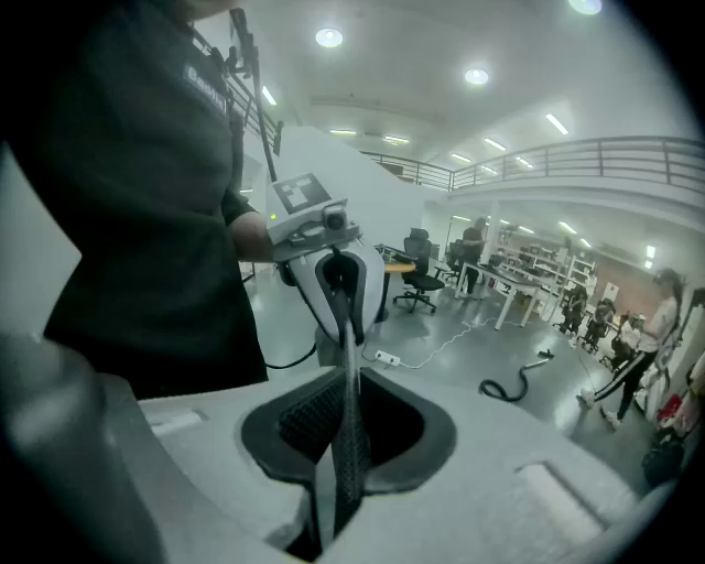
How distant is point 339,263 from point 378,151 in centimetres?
794.0

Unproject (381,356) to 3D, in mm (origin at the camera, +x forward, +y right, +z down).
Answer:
(1225, 212, 592)

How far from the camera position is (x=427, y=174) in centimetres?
447.2

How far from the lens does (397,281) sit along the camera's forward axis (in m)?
3.00

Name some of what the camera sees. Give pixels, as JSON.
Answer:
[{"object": "strip", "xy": [346, 429]}]

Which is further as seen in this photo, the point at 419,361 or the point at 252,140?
the point at 252,140

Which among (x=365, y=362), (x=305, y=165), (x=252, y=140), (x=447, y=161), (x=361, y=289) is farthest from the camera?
(x=447, y=161)

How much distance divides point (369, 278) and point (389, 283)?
9.101 feet

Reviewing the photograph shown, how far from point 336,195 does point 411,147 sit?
8.26 metres

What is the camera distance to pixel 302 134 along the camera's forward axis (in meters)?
2.81

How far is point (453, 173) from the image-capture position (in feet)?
14.43

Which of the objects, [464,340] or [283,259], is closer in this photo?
[283,259]

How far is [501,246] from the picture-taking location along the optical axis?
2920mm

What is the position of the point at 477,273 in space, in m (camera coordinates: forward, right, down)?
(2.546, 2.184, -0.134)

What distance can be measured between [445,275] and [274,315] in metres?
3.68

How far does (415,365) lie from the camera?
1.17m

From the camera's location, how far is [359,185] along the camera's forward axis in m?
3.26

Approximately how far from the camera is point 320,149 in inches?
115.50
